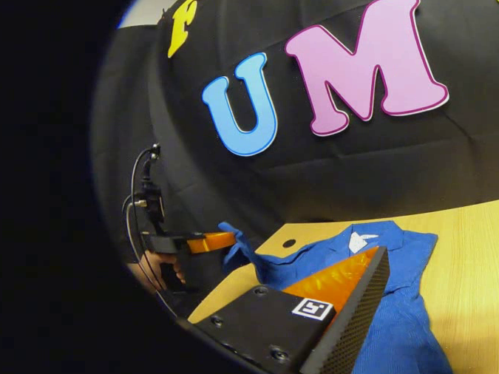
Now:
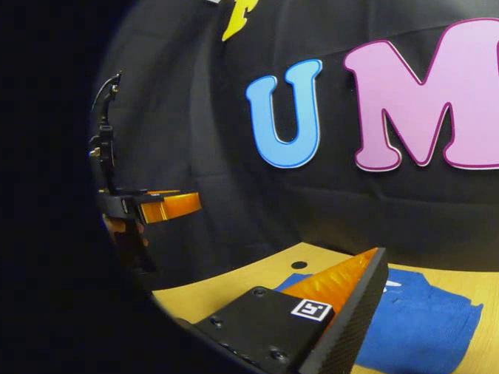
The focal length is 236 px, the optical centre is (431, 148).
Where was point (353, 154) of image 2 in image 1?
[308, 124]
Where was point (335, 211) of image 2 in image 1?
[305, 181]
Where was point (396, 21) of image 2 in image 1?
[324, 7]
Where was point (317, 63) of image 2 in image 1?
[262, 56]
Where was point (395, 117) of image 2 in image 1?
[336, 85]
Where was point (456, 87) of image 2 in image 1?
[381, 51]
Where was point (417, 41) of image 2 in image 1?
[345, 20]
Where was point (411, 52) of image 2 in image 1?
[341, 31]
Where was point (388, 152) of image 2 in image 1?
[337, 116]
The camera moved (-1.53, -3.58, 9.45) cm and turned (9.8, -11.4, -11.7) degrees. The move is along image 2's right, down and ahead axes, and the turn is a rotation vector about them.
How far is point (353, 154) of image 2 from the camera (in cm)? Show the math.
Match in image 1: (308, 124)
Lens distortion: too large to triangulate
Depth by eye ≈ 52.3 cm
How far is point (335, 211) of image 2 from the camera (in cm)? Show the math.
Match in image 1: (305, 181)
Lens distortion: too large to triangulate
Depth by eye ≈ 58.8 cm
